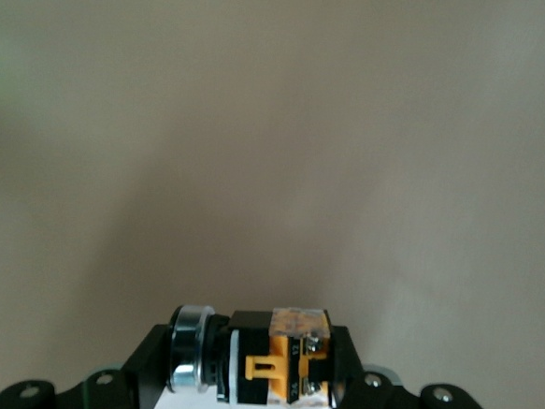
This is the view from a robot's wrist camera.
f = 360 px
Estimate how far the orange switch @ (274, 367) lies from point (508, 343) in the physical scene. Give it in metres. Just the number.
0.192
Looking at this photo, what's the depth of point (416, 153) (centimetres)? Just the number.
27.5
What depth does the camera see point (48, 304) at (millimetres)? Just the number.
299
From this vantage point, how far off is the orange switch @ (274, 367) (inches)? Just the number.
5.1
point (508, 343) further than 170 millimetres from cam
Yes.
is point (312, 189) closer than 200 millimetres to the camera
No.
